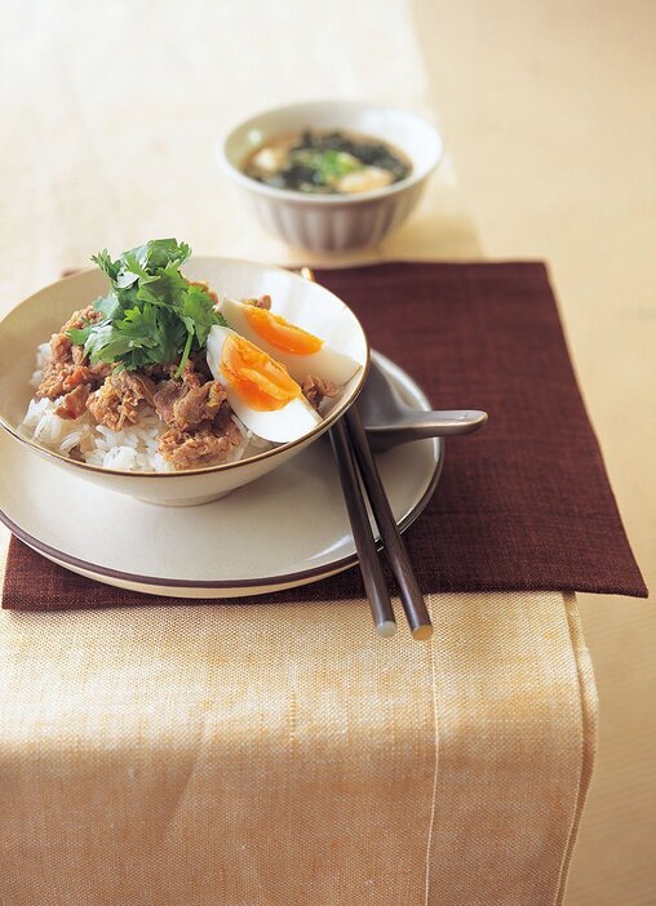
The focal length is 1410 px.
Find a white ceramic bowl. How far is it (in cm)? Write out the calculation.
Location: (335, 209)
Edge pixels: (236, 181), (435, 165)
Span in pixels = √((435 - 236)² + (181 - 165)²) = 200 px
Real span ≈ 11.0 cm
Depth = focal length · real span / span in pixels = 1410 · 11.0 / 200 = 77.5 cm
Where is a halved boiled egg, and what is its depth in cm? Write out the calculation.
Location: (289, 343)
Edge pixels: (221, 305), (350, 377)
Span in pixels = √((350 - 221)² + (377 - 305)²) = 148 px
Real span ≈ 5.9 cm
Depth = focal length · real span / span in pixels = 1410 · 5.9 / 148 = 56.2 cm
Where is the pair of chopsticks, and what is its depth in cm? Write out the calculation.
Location: (384, 518)
Edge pixels: (301, 267), (417, 639)
Span in pixels = √((417 - 301)² + (639 - 267)²) = 390 px
Real span ≈ 14.8 cm
Depth = focal length · real span / span in pixels = 1410 · 14.8 / 390 = 53.5 cm
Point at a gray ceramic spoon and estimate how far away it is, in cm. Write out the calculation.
Location: (406, 418)
Edge pixels: (358, 405), (477, 430)
Span in pixels = √((477 - 358)² + (430 - 405)²) = 122 px
Real span ≈ 5.1 cm
Depth = focal length · real span / span in pixels = 1410 · 5.1 / 122 = 58.9 cm
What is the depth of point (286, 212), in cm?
76.4
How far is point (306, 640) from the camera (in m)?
0.537
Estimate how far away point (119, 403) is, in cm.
54.7
